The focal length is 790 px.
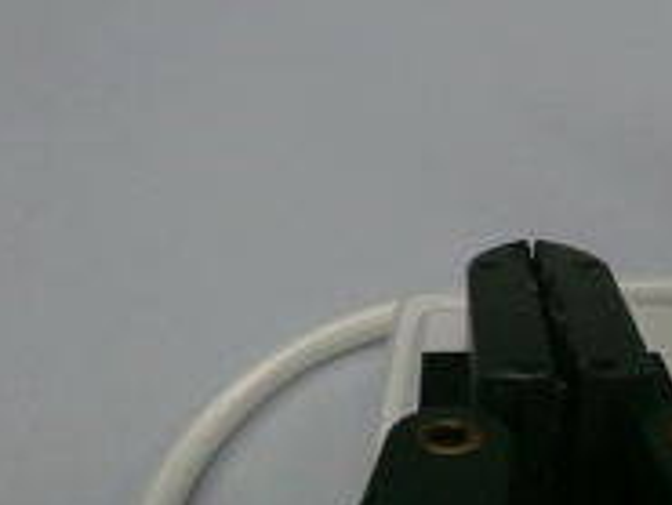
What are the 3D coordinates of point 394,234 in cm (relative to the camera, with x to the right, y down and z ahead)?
(1.3, -0.4, 17.5)

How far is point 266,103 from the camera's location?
21.0cm

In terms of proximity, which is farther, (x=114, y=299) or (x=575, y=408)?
(x=114, y=299)

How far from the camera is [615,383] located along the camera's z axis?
0.071m

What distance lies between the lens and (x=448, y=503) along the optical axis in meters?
0.061

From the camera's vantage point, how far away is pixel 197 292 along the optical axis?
174 millimetres

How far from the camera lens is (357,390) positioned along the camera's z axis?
15.0 cm

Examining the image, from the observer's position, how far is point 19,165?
210mm

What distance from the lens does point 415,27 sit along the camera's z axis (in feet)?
0.725

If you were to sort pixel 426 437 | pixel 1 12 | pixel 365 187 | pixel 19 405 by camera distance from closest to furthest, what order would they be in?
pixel 426 437, pixel 19 405, pixel 365 187, pixel 1 12

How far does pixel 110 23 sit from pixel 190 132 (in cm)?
5.9

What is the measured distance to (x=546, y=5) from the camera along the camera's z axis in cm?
21.9

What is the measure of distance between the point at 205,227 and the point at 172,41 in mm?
74

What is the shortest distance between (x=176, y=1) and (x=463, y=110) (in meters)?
0.101

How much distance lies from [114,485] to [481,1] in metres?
0.159

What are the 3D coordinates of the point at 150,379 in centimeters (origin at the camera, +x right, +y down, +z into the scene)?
(-3.5, 2.5, 16.2)

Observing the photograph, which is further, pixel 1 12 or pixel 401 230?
pixel 1 12

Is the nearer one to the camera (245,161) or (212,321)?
(212,321)

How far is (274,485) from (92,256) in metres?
0.073

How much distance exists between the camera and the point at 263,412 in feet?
0.496

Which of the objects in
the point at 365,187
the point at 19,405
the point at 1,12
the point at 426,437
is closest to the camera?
the point at 426,437

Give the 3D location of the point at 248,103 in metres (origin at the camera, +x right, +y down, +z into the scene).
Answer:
(-0.022, -0.039, 0.211)
